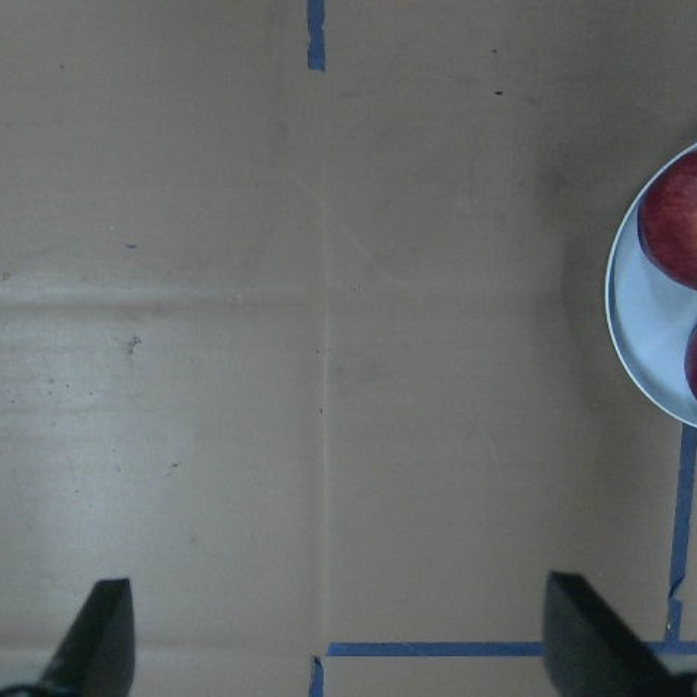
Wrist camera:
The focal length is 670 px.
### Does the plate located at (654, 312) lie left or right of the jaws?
Right

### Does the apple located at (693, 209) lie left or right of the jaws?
Right

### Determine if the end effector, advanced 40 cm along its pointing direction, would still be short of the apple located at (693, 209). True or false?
False

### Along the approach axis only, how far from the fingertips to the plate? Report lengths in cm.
About 25.6 cm

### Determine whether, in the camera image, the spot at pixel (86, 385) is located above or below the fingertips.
Above

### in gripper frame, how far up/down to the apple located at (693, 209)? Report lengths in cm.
Up by 11.0 cm

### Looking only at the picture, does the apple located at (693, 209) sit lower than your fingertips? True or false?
False

